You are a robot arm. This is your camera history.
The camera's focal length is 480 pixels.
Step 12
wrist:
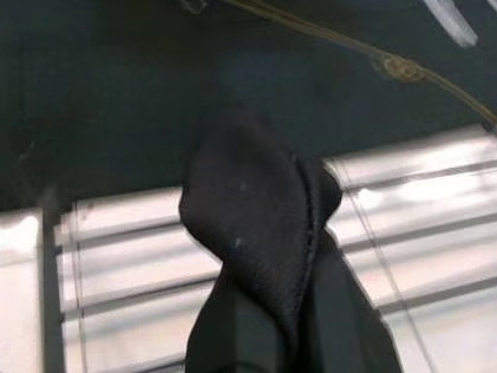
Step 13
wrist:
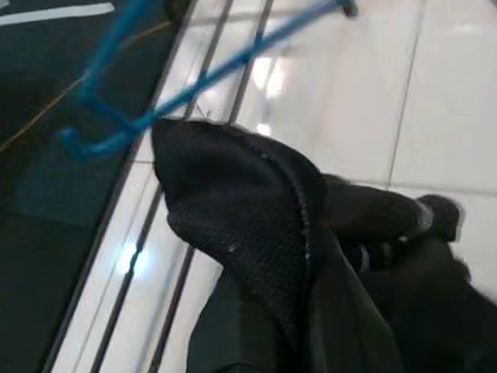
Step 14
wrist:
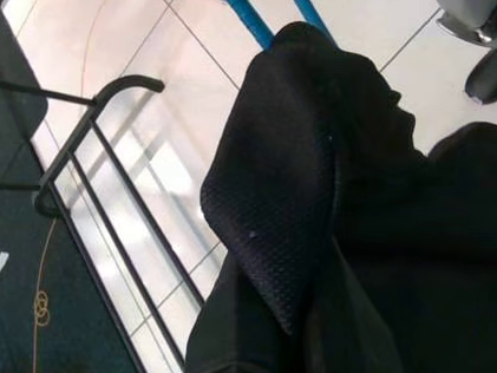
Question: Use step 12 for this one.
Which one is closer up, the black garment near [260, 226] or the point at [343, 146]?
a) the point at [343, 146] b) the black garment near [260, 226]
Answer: b)

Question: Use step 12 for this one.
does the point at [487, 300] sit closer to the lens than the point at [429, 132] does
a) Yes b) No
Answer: a)

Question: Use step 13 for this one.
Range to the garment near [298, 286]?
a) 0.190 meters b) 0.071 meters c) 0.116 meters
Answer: b)

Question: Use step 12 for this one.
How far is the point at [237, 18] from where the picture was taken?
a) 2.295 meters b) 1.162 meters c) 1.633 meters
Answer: b)

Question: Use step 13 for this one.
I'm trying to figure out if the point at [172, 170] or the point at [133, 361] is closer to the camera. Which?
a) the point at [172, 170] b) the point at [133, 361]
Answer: a)

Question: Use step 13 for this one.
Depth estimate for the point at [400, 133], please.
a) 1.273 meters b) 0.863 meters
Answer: b)

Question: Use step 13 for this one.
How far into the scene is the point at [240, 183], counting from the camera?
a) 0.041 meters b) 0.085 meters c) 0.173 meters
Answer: b)

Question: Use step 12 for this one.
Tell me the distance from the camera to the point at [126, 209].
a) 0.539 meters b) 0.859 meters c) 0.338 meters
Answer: b)

